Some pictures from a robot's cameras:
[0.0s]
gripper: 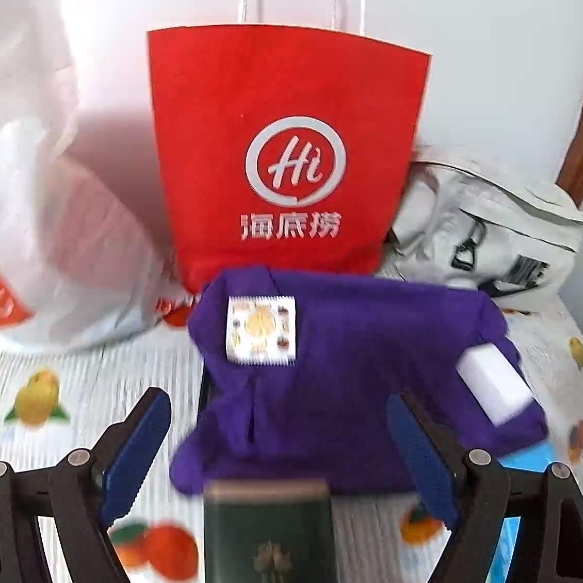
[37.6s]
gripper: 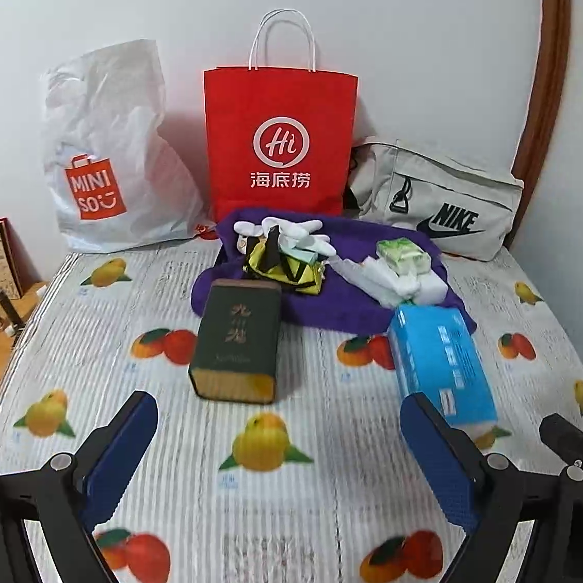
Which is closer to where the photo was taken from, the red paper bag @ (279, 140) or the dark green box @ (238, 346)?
The dark green box

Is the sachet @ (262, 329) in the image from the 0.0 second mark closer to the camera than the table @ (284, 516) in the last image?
No

